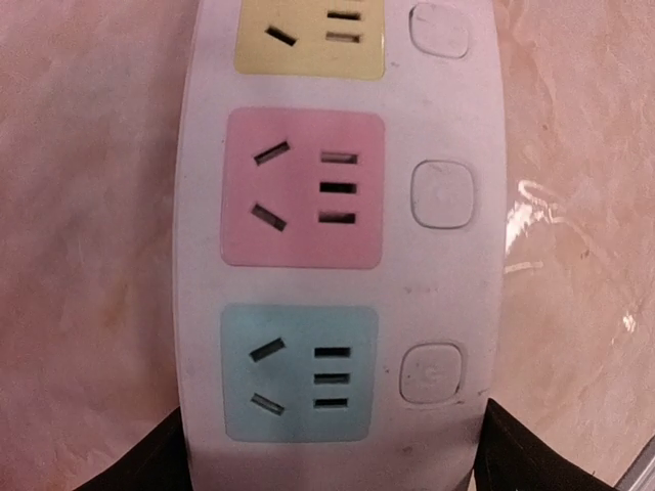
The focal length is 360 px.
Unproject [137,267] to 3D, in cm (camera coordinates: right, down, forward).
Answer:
(-5.9, 0.7, 10.2)

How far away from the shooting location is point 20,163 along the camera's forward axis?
0.096 m

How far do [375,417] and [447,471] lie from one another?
0.093 ft

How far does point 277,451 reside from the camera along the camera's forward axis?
72 millimetres

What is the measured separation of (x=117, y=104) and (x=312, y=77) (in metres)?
0.073

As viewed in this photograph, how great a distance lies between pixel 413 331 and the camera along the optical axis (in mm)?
73

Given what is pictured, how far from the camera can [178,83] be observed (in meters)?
0.099

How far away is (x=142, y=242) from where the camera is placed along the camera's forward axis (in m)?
0.101

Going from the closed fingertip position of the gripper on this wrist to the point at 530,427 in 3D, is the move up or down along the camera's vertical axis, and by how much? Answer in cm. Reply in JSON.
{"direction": "down", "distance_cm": 2.1}

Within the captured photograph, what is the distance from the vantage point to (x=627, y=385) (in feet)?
0.392

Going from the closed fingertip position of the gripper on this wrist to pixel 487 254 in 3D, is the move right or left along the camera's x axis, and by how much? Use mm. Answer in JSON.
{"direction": "right", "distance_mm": 34}

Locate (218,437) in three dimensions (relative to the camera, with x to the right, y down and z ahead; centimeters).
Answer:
(-2.5, 4.3, 7.2)

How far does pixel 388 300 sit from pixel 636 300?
13.1 cm

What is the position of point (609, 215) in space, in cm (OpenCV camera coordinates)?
(11.1, -1.2, 11.3)

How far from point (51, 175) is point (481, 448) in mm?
157

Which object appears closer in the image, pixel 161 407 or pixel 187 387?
pixel 187 387

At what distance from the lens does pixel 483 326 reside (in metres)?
0.075

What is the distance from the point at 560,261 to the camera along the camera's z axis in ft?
0.368

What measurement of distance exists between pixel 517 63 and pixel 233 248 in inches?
4.54

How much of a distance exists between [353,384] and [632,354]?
0.143 meters

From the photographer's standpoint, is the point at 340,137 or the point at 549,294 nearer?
the point at 340,137

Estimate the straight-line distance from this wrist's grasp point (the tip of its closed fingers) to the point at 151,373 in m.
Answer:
0.060

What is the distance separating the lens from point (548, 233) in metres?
0.111

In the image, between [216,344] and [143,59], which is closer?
[216,344]

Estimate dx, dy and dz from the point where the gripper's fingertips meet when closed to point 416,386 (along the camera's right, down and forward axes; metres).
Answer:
(0.018, -0.020, -0.020)
